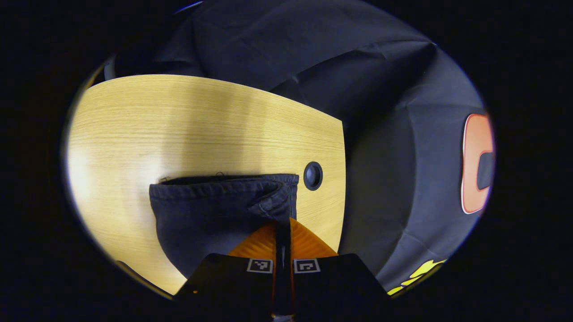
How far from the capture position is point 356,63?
0.277m

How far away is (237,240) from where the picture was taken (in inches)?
5.34

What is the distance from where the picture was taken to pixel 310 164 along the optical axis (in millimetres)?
257

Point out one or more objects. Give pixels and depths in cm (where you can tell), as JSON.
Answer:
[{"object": "dark jeans", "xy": [215, 214], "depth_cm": 12.8}, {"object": "round cable grommet", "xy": [313, 175]}, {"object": "pale wooden worktop", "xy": [179, 125], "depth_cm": 12.0}]

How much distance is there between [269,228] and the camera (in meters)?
0.122

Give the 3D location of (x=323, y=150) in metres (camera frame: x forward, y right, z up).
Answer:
(0.292, 0.080, 0.030)

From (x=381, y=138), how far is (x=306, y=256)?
1.053 ft

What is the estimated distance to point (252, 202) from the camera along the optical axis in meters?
0.153

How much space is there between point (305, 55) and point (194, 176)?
468 mm

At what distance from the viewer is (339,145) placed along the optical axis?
34.4 cm

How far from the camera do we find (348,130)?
1.155 ft

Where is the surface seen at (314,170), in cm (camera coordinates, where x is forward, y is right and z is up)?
(26.6, 5.4, -1.4)

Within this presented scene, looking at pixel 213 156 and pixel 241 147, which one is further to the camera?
pixel 241 147

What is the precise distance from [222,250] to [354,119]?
41.3 centimetres

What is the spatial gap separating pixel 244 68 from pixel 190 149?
1.622ft

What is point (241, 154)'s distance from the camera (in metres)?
0.173

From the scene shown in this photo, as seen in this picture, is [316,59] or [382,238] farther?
[316,59]

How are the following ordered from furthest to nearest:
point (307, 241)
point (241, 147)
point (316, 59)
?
point (316, 59) → point (241, 147) → point (307, 241)
